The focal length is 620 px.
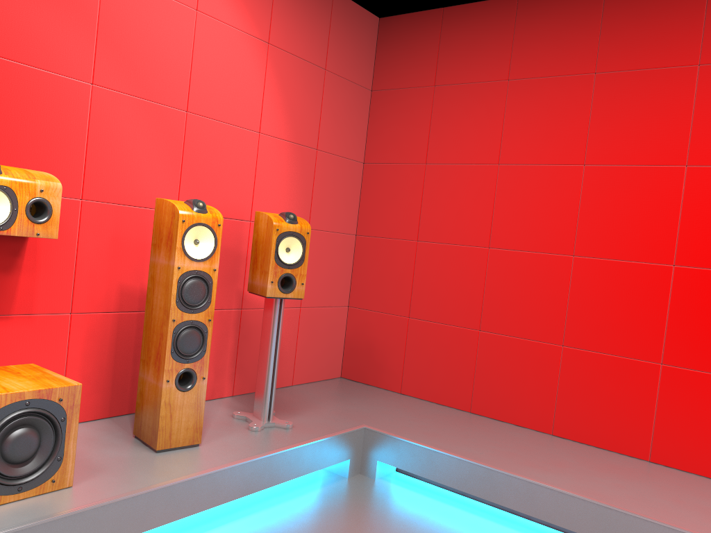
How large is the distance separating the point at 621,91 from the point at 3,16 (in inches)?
114

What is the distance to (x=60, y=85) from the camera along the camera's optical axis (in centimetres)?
255

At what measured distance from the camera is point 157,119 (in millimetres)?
2931

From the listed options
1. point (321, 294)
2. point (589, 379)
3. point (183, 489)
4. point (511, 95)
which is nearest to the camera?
point (183, 489)

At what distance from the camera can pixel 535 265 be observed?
350cm

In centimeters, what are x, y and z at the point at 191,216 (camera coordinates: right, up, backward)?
(-67, 21, -251)

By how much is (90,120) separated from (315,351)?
2033 millimetres

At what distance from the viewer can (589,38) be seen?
337cm

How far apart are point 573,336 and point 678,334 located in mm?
518

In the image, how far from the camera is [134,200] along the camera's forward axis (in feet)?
9.44

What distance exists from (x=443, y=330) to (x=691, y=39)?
2051 mm

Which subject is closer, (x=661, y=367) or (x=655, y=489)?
(x=655, y=489)

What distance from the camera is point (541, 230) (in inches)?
138

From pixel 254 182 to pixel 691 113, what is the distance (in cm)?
230

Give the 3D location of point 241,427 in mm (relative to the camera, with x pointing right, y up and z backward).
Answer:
(-546, -776, -2961)

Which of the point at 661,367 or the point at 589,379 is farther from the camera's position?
the point at 589,379

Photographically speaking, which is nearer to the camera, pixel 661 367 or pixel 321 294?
pixel 661 367

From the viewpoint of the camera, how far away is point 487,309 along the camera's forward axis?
12.0 ft

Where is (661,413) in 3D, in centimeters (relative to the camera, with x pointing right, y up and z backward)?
(153, -74, -309)

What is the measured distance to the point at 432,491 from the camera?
121 inches

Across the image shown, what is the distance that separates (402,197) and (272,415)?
1.72 metres

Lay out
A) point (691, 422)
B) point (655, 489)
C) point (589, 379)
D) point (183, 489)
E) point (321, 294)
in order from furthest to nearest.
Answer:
1. point (321, 294)
2. point (589, 379)
3. point (691, 422)
4. point (655, 489)
5. point (183, 489)

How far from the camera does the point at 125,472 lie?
7.50 feet
